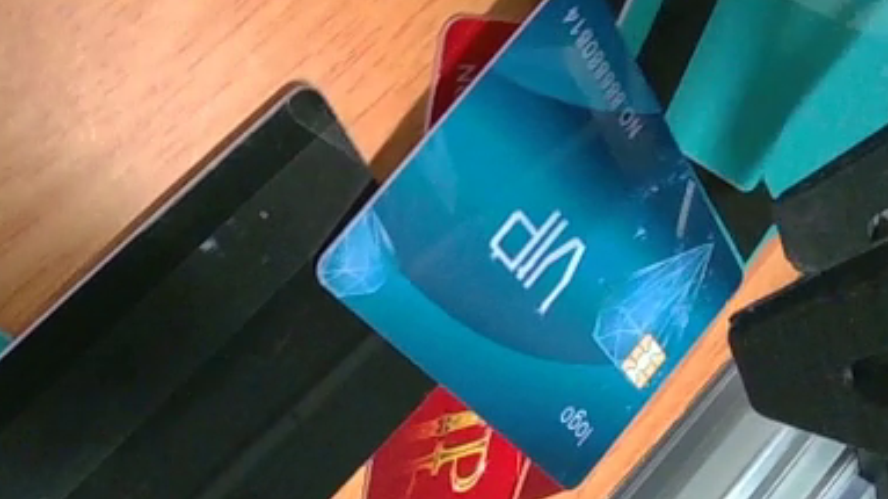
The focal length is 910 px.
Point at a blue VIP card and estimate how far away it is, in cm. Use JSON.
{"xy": [546, 256], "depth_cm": 13.8}
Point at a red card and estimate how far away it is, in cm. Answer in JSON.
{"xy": [444, 463], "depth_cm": 14.5}
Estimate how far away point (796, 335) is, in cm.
11.2
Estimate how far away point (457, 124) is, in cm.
11.8
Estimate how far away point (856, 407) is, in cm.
11.2
